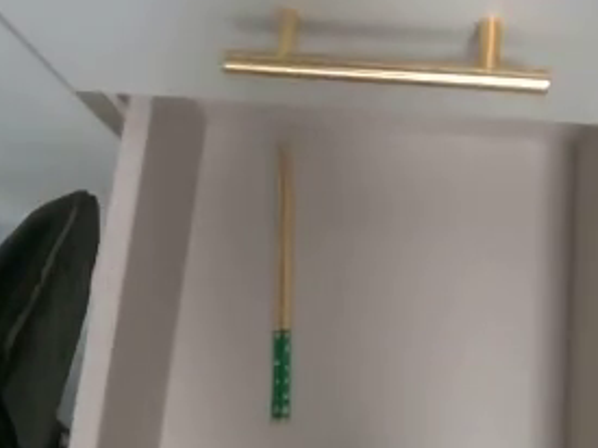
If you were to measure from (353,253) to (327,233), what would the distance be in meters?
0.028

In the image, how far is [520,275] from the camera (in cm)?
58.4

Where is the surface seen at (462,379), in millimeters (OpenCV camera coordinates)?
(133, 126, 573)

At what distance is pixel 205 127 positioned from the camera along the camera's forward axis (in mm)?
616

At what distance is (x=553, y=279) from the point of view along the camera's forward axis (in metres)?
0.580

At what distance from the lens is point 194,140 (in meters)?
0.593

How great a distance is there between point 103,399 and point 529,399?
1.074 ft

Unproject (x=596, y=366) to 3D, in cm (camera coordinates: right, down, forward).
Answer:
(21.0, 10.0, 49.3)

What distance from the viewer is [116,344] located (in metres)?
0.479

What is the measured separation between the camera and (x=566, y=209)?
583 mm

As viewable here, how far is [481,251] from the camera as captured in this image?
1.939 feet

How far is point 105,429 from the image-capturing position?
0.470 meters

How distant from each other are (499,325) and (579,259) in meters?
0.083

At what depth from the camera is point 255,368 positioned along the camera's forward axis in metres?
0.592

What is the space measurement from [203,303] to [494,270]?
0.244 m

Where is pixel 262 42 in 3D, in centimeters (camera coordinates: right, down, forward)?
(-1.8, -9.0, 35.4)

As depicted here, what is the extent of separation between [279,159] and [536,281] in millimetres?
237
